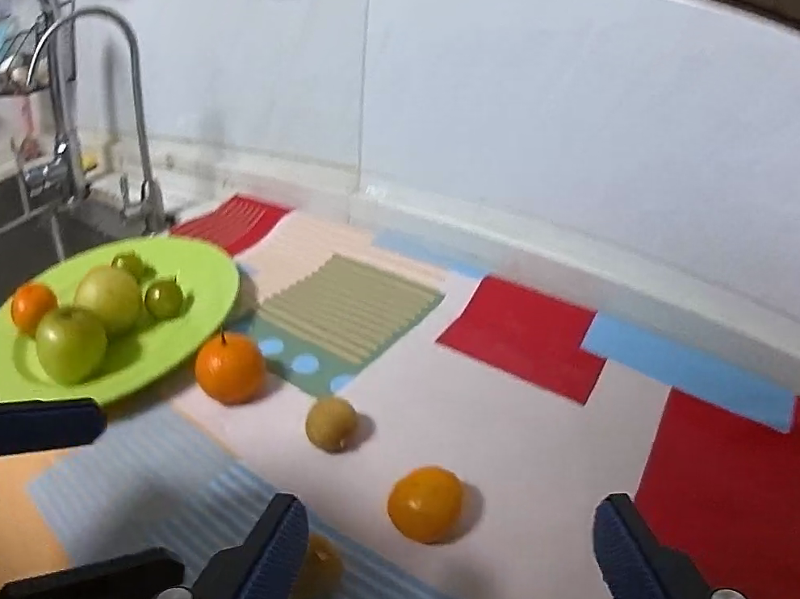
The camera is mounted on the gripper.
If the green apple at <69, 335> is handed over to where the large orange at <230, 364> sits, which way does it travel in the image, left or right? Right
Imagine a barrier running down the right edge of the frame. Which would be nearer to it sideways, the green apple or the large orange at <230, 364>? The large orange
